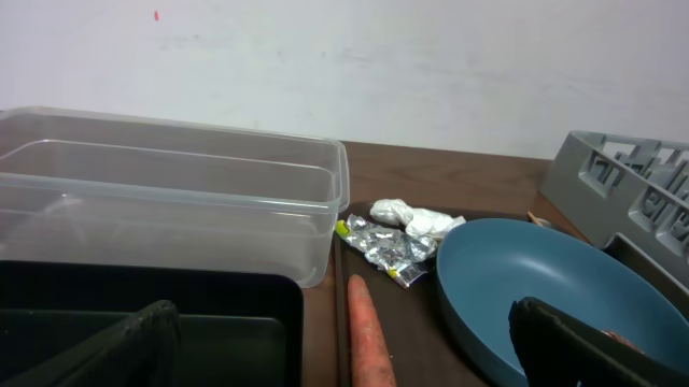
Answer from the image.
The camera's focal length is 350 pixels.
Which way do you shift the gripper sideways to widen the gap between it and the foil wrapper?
left
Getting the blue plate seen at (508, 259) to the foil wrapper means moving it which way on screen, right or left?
left
